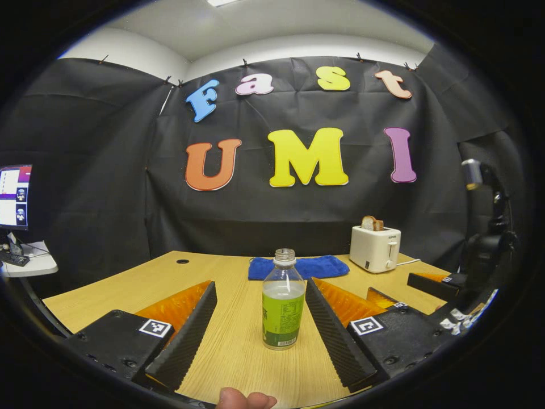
Distance of the point at [193, 254] from camera < 500 millimeters?
Answer: No
How far off is the point at [266, 72] from whoever took this picture? Use a full sentence.
Answer: The point at [266, 72] is at a depth of 802 millimeters.
Determine the distance from the point at [201, 209] to the point at [193, 254]. Use a full sentence.
Answer: The estimated distance from the point at [193, 254] to the point at [201, 209] is 232 millimeters.
